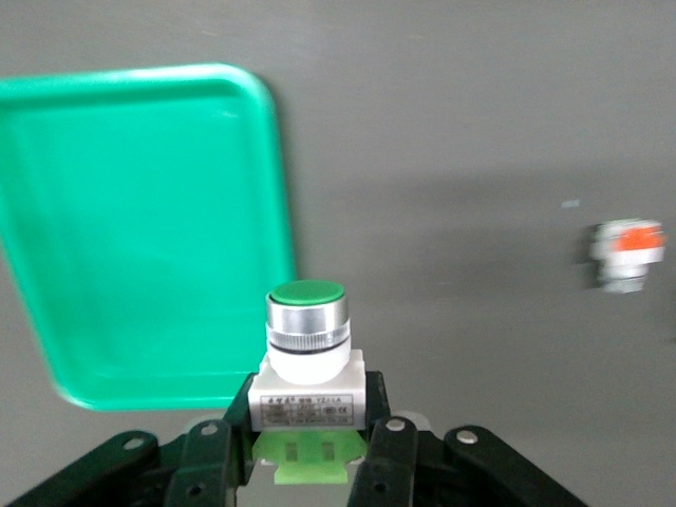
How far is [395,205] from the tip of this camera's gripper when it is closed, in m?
0.247

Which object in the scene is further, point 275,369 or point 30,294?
point 30,294

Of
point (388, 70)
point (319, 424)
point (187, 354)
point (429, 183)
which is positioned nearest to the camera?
point (319, 424)

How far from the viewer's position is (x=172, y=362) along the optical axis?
44.9 centimetres

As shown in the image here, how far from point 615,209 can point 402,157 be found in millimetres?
202

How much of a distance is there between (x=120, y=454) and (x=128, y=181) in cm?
33.0

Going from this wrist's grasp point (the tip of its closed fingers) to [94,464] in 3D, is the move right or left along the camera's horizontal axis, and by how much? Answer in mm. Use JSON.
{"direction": "left", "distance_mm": 51}

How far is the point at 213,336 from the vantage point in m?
0.434

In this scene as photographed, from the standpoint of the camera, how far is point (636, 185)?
363 millimetres

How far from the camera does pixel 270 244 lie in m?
0.368

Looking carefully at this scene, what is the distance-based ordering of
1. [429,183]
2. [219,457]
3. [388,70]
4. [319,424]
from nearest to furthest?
1. [219,457]
2. [319,424]
3. [388,70]
4. [429,183]

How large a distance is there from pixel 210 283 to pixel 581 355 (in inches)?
15.47

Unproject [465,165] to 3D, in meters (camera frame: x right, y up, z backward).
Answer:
(0.110, 0.082, -0.362)

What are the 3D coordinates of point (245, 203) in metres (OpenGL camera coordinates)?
(-0.089, 0.051, -0.380)

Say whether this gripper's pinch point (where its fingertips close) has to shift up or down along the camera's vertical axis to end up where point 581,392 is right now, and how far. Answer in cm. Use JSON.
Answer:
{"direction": "down", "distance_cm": 8.5}

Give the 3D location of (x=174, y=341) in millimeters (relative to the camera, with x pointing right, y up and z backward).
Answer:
(-179, -90, -439)

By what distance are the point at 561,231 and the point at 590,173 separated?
0.057 meters

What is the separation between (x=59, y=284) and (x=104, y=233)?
7.4 centimetres

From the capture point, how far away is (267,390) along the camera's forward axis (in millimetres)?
129

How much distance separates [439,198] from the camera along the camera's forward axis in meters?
0.373

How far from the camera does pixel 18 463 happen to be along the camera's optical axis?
51.1 centimetres

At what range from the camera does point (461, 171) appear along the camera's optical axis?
36.4 cm

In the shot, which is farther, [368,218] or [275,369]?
[368,218]

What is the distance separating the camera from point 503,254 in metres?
0.390

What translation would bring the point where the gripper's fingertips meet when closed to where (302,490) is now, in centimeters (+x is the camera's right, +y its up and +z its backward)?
(-3.8, -23.1, -34.8)

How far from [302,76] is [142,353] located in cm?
33.4

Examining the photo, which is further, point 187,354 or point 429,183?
point 187,354
